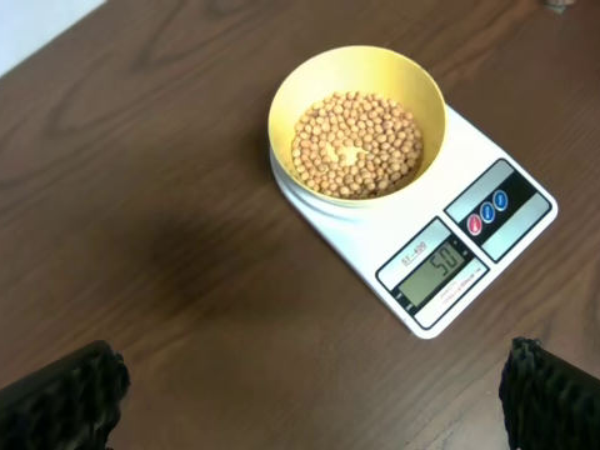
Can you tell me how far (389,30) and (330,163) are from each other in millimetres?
185

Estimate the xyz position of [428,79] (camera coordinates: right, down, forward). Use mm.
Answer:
(90, -103, 282)

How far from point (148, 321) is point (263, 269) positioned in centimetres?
9.9

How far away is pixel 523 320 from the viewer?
29.0 cm

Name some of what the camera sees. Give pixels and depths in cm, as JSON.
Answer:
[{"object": "small round pale-yellow bowl", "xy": [290, 98], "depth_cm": 29.9}, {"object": "flat white kitchen scale", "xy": [383, 238], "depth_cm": 30.4}, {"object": "little grey screen", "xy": [433, 265], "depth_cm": 29.5}]

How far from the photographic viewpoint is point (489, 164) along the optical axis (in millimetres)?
314

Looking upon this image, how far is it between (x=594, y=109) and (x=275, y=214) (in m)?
0.29

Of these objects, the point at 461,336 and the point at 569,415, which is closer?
the point at 569,415

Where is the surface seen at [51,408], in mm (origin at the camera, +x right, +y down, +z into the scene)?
(-45, 33, 74)

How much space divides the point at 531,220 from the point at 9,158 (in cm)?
46.9

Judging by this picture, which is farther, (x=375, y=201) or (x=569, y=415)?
(x=375, y=201)

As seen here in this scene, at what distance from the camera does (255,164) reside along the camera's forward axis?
36.2cm

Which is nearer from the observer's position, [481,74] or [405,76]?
[405,76]

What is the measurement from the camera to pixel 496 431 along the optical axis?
0.879 ft

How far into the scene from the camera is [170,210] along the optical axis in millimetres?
357

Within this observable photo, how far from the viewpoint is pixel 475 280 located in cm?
29.0

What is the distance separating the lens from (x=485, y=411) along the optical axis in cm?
27.3

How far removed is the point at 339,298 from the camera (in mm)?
313
